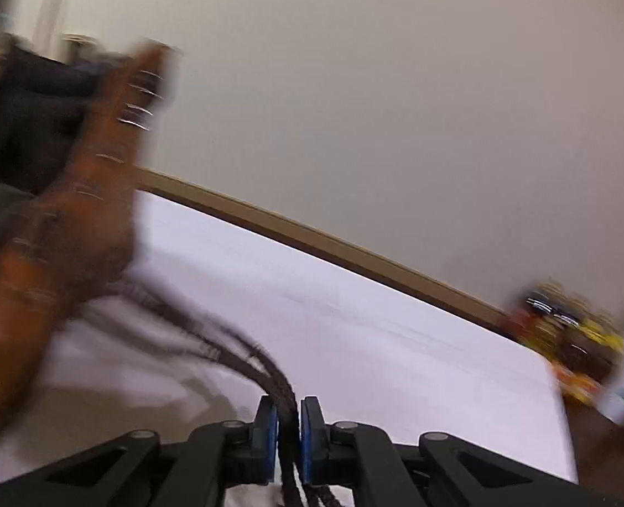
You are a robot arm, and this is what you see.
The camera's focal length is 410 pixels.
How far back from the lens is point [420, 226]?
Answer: 1.64 metres.
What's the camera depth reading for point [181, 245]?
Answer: 0.37 metres.
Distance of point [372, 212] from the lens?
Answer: 1.66 metres.
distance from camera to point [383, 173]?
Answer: 1.58 metres.
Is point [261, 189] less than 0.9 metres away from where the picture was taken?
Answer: Nope.
